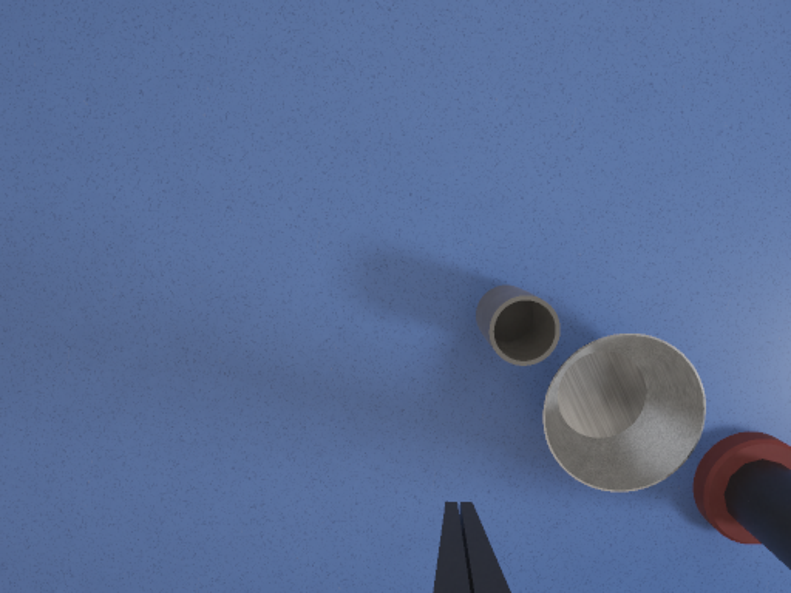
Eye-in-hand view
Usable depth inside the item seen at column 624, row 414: 2 inches
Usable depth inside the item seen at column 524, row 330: 2 inches
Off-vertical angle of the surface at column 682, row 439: 22°
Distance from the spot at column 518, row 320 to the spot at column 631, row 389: 4 inches
